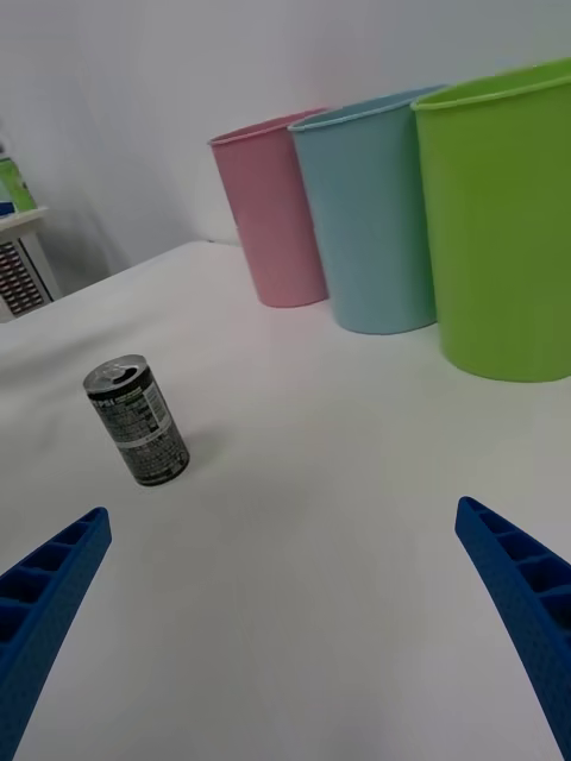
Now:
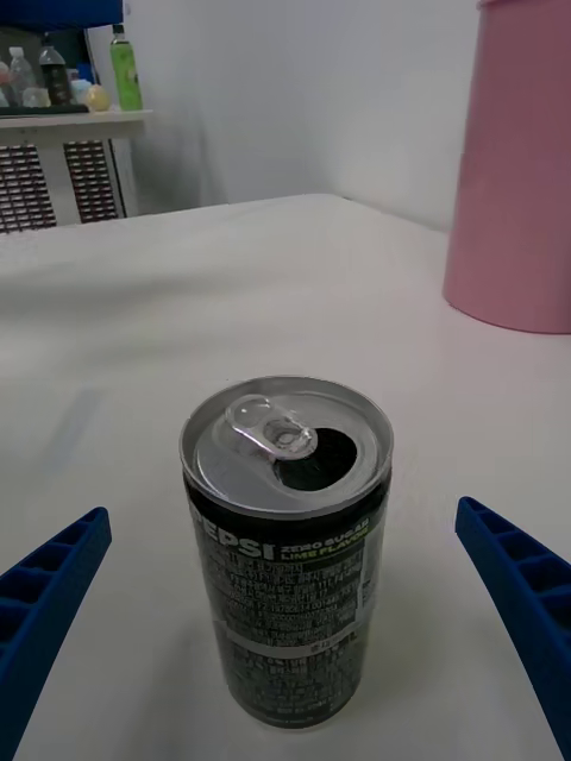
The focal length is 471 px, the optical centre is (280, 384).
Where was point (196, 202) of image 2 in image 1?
[107, 269]
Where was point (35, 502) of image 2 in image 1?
[44, 460]
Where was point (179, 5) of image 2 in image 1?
[43, 122]
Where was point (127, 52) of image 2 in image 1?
[11, 166]
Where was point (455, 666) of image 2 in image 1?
[226, 447]
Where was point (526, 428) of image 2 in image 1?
[282, 353]
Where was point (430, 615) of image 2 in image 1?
[220, 436]
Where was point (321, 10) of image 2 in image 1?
[146, 118]
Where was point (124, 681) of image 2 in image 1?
[99, 494]
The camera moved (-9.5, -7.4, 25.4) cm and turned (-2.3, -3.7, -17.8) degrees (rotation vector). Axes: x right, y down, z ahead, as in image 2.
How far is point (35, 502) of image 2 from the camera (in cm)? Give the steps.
Same point in image 1: (44, 460)
Lens distortion: small
With the camera's turn undone = (44, 460) rotated by (2.3, 3.7, 17.8) degrees = (72, 370)
Disparity in y = 370 - 502 = -132 px
Pixels from centre = 370 - 384 = -14 px
Depth = (focal length * move down - pixels from centre * move ahead) / disparity = (471 * (-7.4) - (-14) * 25.4) / (-132) = (-3485.4 - (-355.6)) / (-132) = -3129.8 / (-132) = 23.7 cm
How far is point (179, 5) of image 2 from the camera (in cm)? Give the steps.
Same point in image 1: (43, 122)
Lens distortion: too large to triangulate
Depth by eye: about 117.1 cm
